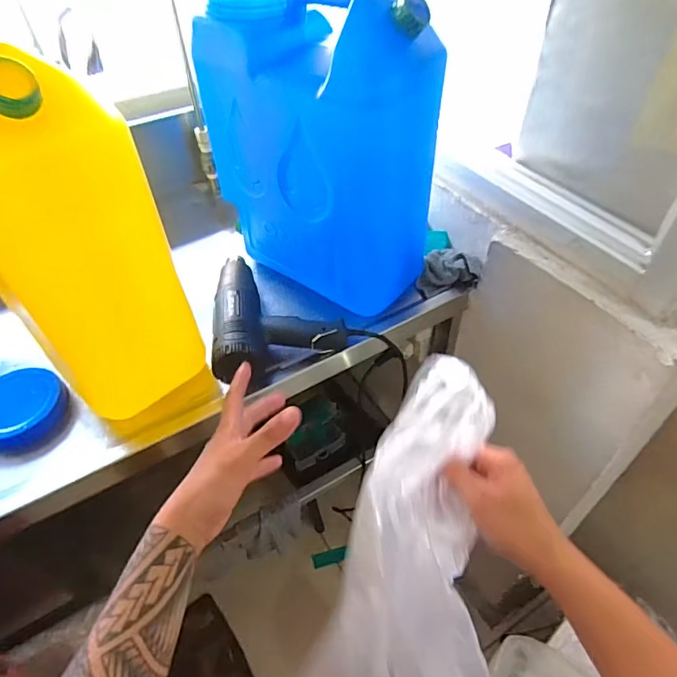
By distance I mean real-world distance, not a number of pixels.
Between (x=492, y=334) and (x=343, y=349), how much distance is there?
0.817 feet

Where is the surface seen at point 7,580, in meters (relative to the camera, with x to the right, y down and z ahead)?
(-0.557, 0.407, 0.809)

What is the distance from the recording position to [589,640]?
33.8 cm

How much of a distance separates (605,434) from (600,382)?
0.09 meters

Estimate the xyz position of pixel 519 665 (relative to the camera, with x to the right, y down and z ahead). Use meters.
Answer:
(0.292, 0.527, 0.775)

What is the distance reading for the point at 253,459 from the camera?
14.39 inches

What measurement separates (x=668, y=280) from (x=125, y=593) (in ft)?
1.97

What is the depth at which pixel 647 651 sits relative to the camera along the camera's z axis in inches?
12.09

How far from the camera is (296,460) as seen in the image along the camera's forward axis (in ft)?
3.94

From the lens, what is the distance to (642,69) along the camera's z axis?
554 millimetres

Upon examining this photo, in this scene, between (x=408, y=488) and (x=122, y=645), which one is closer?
(x=122, y=645)

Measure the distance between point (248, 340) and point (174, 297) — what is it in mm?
113

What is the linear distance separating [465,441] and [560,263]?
366 millimetres

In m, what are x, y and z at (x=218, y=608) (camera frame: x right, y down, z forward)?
(-0.286, 0.646, 1.150)

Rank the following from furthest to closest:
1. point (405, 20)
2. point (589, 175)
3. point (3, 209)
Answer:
point (589, 175) → point (405, 20) → point (3, 209)

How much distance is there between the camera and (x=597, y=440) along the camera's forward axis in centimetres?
69.2

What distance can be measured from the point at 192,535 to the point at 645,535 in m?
0.90

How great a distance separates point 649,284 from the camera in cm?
55.7

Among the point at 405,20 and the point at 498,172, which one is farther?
the point at 498,172

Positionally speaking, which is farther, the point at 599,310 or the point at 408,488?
the point at 599,310

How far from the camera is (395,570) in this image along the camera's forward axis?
0.39m

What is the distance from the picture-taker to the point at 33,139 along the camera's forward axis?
39.7 centimetres

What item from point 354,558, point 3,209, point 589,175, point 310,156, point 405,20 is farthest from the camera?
point 589,175
